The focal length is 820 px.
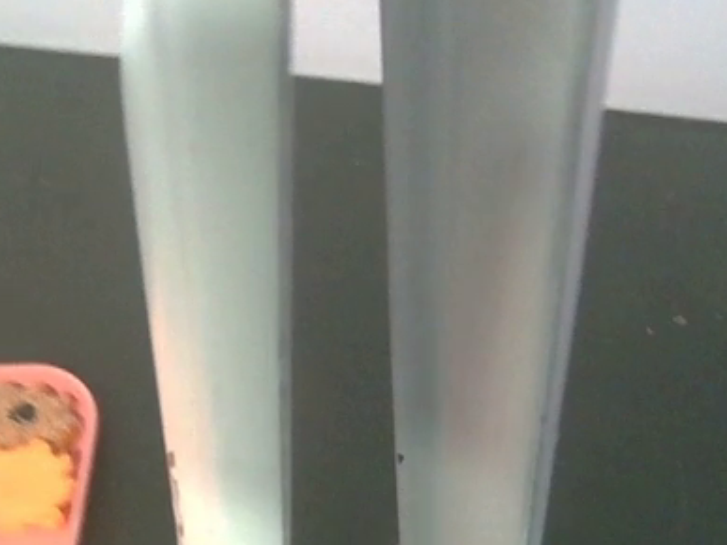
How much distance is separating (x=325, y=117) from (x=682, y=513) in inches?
12.47

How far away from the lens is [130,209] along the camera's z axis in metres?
0.466

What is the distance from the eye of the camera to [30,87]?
54.3cm

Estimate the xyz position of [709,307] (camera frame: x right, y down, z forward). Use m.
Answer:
(0.183, 0.018, 0.436)

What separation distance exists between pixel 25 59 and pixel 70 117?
0.280 ft

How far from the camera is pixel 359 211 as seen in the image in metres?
0.473

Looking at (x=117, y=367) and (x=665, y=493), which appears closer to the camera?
(x=665, y=493)

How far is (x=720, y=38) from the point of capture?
54.7cm

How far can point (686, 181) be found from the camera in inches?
19.94

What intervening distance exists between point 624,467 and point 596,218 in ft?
0.536

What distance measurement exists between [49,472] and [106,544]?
3.8cm

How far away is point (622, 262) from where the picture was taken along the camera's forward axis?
45.7 cm

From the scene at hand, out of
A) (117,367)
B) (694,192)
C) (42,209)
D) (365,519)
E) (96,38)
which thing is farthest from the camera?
(96,38)

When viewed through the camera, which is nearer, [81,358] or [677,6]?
[81,358]

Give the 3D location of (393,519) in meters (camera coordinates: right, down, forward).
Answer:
(0.012, 0.104, 0.346)

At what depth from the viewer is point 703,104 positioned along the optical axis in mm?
588

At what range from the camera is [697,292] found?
0.443 meters

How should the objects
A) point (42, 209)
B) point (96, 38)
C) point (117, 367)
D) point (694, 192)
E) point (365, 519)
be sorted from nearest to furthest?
point (365, 519) < point (117, 367) < point (42, 209) < point (694, 192) < point (96, 38)

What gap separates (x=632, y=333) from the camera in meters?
0.421

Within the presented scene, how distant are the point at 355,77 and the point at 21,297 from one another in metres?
0.297

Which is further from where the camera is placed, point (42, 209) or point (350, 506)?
point (42, 209)

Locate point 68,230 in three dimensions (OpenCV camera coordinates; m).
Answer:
(-0.166, -0.024, 0.452)

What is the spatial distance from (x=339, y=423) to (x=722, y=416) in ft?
0.592
